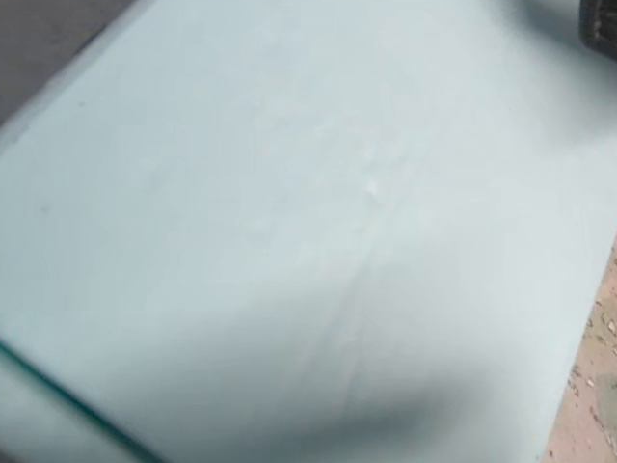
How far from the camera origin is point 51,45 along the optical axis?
0.126 meters

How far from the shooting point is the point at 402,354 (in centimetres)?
10.6

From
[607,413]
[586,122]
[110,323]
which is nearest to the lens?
[110,323]

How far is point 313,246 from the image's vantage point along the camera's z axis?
0.330ft

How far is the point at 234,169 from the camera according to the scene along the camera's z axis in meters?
0.096

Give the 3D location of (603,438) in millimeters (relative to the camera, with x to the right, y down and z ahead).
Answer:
(93, 60, 198)

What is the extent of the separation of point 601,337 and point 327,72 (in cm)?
14.4

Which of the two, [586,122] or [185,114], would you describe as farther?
[586,122]

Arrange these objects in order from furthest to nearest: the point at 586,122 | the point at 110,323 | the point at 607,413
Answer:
the point at 607,413 → the point at 586,122 → the point at 110,323

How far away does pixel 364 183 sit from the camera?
10.7 cm

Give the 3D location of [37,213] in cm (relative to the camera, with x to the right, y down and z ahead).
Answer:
(-3.1, -0.2, 8.3)

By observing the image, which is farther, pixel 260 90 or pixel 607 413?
pixel 607 413

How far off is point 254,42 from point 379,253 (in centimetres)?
3.7

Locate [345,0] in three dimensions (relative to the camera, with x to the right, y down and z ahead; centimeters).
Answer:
(0.7, -3.7, 11.0)

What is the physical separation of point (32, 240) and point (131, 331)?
15 millimetres

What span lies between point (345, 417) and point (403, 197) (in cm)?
3.4

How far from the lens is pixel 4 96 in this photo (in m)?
0.122

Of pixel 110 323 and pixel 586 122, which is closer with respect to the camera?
pixel 110 323

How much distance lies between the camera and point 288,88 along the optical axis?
0.334 ft

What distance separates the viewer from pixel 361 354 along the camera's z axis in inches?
4.03

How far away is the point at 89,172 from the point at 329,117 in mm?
37

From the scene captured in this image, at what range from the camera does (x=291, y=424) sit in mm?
95

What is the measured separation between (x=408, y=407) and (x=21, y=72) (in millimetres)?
88
